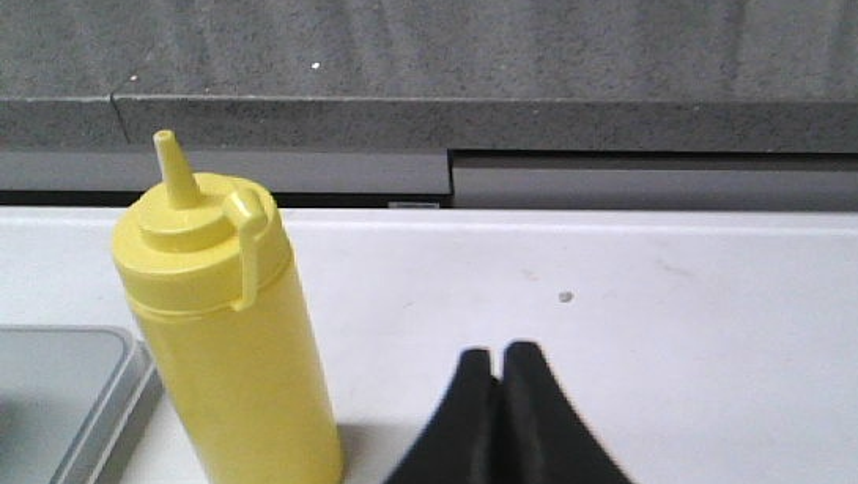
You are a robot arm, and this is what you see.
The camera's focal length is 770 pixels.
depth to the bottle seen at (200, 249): 277 mm.
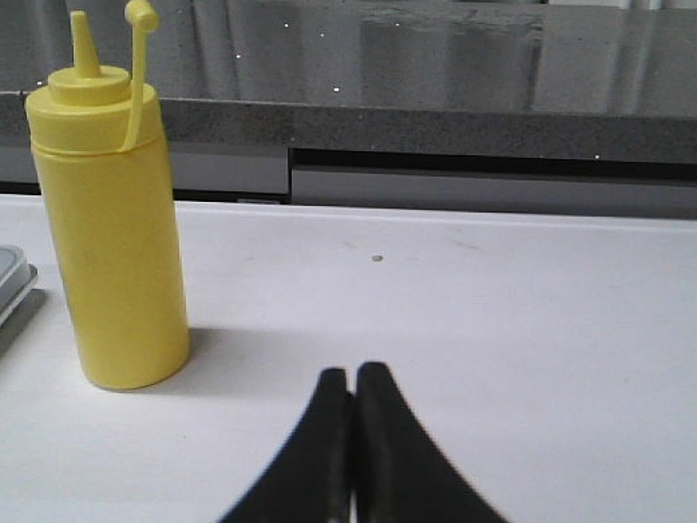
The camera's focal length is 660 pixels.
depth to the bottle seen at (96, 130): 302 mm.
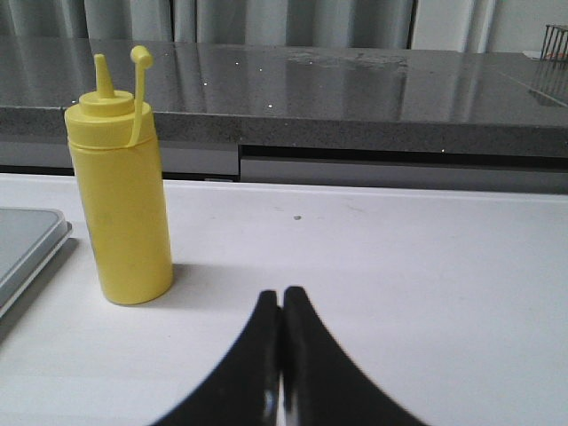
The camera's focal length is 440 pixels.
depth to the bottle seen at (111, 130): 303 mm.
